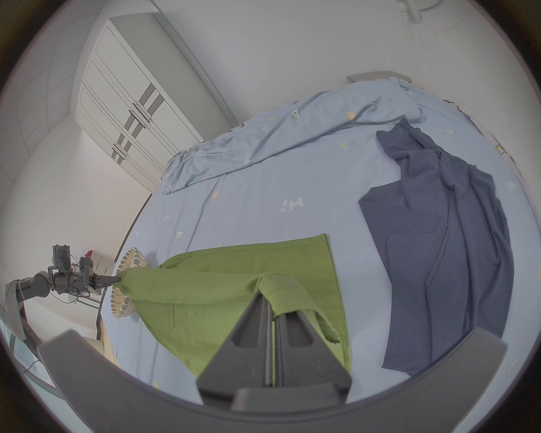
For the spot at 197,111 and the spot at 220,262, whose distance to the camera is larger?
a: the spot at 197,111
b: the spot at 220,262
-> a
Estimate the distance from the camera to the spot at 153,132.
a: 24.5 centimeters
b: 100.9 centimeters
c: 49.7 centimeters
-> b
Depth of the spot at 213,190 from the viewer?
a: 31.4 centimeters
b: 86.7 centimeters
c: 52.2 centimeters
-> c
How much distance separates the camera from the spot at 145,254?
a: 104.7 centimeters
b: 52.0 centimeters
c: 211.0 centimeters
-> b
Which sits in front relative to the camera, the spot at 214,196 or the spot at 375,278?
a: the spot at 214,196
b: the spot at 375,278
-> b
